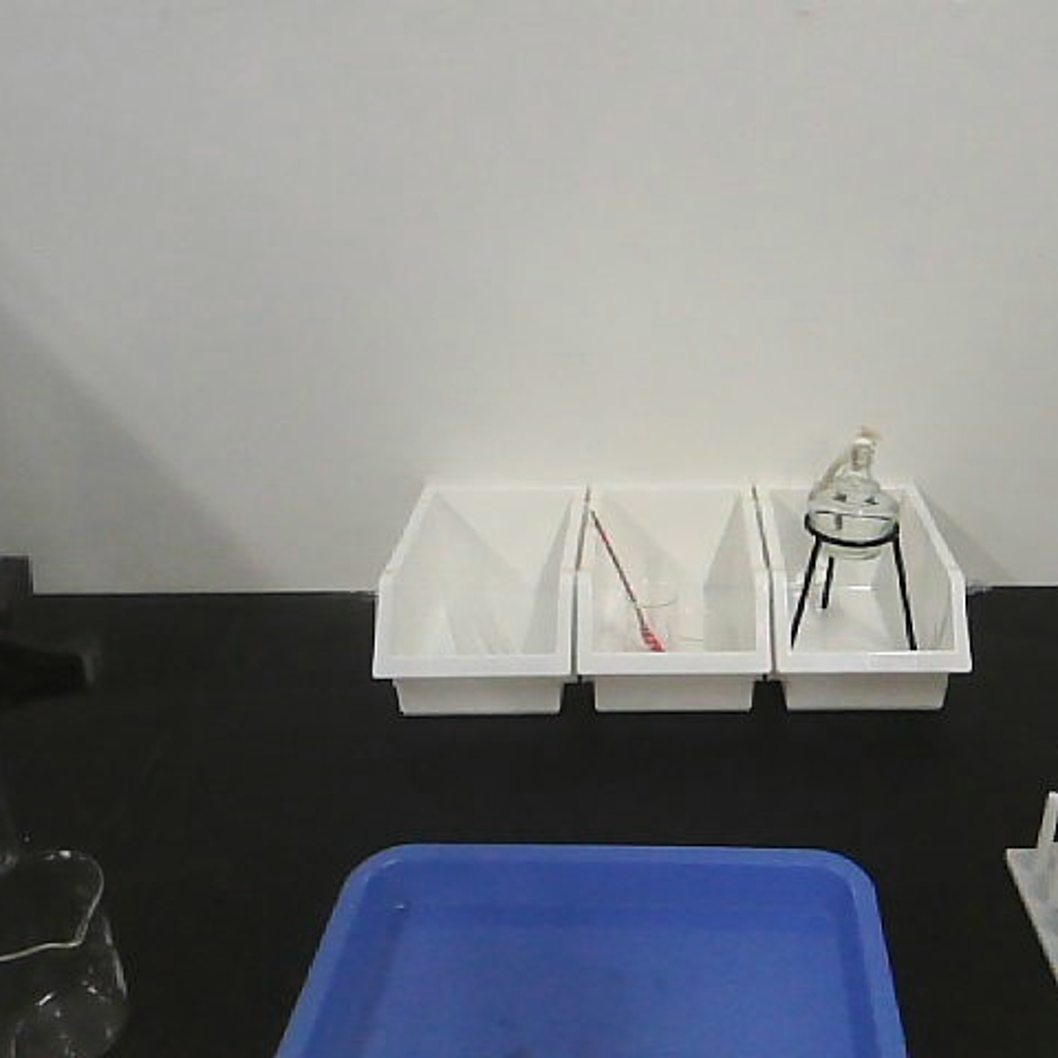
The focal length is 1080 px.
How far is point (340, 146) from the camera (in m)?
0.912
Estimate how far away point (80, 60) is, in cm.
87.6
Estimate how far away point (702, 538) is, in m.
1.047
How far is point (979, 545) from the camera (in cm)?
106.7
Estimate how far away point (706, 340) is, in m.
0.981
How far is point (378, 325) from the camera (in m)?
0.968
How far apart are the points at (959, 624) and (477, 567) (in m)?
0.463
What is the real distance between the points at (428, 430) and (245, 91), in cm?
31.8
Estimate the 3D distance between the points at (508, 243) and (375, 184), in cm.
12.0
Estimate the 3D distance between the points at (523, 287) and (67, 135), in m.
0.390
